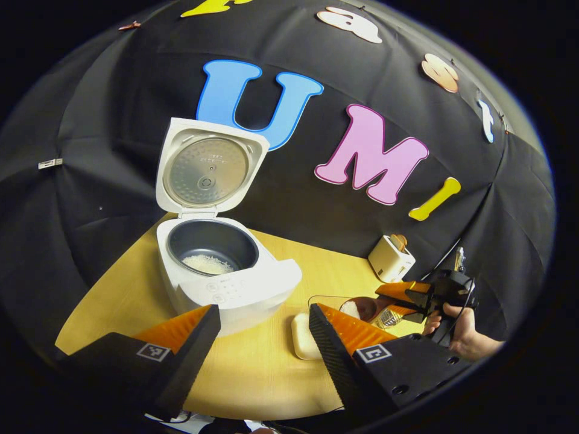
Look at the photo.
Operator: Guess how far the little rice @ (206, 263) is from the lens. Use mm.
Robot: Approximately 450 millimeters.
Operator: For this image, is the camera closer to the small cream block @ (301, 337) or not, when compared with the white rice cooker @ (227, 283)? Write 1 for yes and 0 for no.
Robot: 0
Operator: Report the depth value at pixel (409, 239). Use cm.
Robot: Somewhere near 79.2 centimeters.
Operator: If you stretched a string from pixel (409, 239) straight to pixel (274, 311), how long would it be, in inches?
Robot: Looks like 29.9 inches.
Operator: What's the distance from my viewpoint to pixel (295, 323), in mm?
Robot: About 396 millimeters.
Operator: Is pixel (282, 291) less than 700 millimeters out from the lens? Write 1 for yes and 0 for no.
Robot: 1
